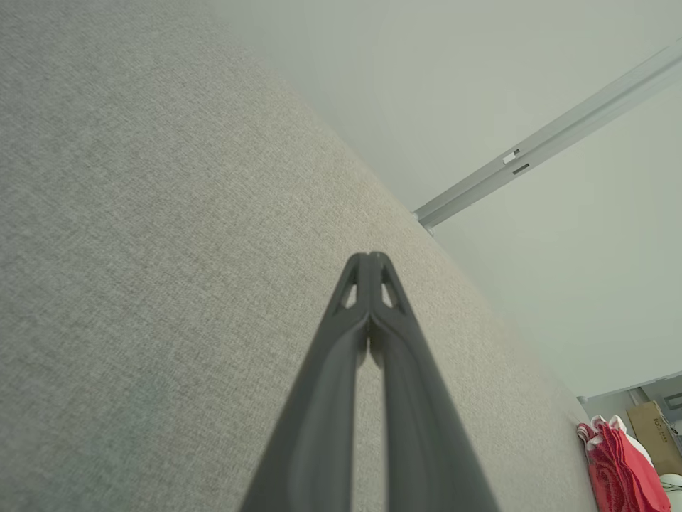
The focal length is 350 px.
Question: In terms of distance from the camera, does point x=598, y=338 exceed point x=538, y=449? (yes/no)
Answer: Yes.

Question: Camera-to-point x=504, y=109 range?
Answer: Approximately 0.629 m.

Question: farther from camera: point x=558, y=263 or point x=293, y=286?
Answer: Point x=558, y=263.

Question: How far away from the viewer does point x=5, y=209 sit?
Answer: Approximately 0.137 m.

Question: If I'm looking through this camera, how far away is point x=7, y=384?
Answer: Approximately 0.117 m.

